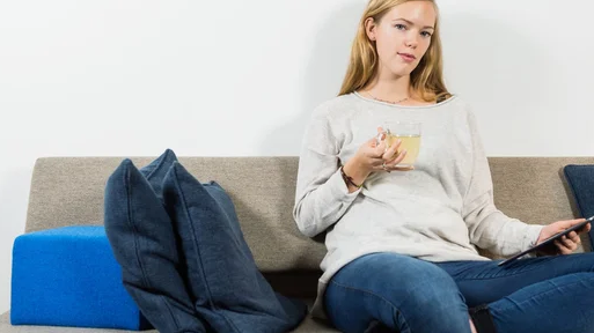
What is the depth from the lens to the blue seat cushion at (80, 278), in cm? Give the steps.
Edges: (11, 323), (148, 323)
Real size across the line of sight ~ 33.9 cm
Size in pixels = 148 - 11 = 137 px
Focal length ~ 740 px
Depth = focal length * real size / size in pixels = 740 * 33.9 / 137 = 183.1 cm
